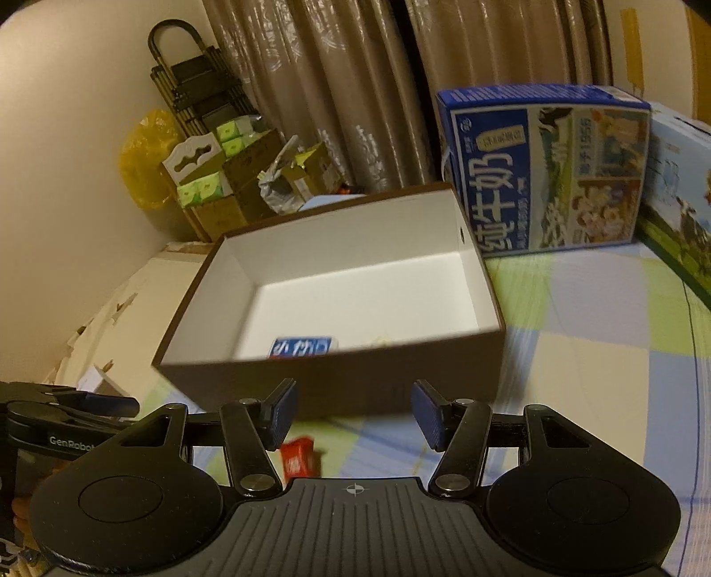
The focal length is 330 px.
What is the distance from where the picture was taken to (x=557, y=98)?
0.264 meters

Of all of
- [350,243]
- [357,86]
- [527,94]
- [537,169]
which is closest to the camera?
[527,94]

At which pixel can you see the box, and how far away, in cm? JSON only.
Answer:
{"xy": [337, 391], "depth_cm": 29.4}

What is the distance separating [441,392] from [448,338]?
0.079 metres

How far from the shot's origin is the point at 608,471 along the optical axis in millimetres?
50

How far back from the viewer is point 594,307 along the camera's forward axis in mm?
335

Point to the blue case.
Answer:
(302,348)

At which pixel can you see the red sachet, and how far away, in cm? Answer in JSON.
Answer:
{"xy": [298, 457], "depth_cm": 29.6}

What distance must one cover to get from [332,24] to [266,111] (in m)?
0.714

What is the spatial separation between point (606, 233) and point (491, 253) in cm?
18.8

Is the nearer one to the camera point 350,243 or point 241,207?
point 350,243

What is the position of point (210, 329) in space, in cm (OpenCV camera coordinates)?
(-19.5, 3.0, 41.7)

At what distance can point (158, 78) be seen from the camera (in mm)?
1214

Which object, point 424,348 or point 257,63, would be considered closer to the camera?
point 424,348

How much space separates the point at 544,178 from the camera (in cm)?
34.0

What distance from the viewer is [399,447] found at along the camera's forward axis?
30.3 cm

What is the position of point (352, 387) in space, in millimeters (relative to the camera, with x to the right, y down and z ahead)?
(-2, 71, 287)

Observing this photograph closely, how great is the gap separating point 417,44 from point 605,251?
121.0 centimetres

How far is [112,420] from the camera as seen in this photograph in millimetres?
146

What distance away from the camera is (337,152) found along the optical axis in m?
1.666
